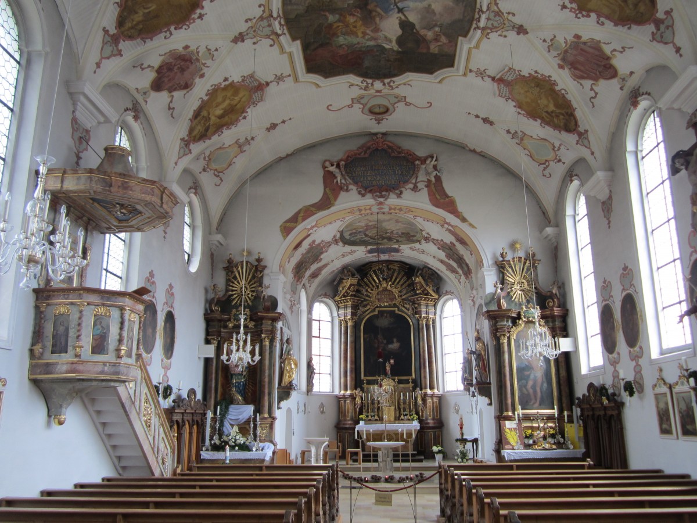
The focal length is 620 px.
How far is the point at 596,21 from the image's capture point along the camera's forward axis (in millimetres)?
11469

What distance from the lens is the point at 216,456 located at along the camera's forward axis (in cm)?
1504

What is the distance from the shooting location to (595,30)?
459 inches

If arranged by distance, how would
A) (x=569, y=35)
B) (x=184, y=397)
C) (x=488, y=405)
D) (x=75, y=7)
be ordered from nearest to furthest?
(x=75, y=7) → (x=569, y=35) → (x=184, y=397) → (x=488, y=405)

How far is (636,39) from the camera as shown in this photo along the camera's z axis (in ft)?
36.4

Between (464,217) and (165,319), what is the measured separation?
8.92m

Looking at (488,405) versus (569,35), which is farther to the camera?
(488,405)

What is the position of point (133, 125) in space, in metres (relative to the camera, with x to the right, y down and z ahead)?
(-4.46, -2.82, 12.78)

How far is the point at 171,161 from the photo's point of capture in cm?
1430

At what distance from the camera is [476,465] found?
1174 cm

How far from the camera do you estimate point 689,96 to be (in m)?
10.1

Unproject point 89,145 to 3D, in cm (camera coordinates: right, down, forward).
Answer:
(-451, -202, 1076)

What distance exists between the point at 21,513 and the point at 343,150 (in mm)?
13819

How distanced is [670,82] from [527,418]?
891 centimetres

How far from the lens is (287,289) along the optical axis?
20.1 metres

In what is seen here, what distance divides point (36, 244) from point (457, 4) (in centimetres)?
975

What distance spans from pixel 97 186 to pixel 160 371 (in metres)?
5.86

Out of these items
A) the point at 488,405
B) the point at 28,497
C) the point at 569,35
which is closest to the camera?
the point at 28,497

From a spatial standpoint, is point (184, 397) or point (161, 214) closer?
point (161, 214)

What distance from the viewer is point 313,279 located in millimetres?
24062

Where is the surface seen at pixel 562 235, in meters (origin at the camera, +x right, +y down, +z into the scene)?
(5.86, -0.72, 16.89)

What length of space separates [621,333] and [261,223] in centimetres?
1021

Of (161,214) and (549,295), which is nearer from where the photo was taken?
(161,214)
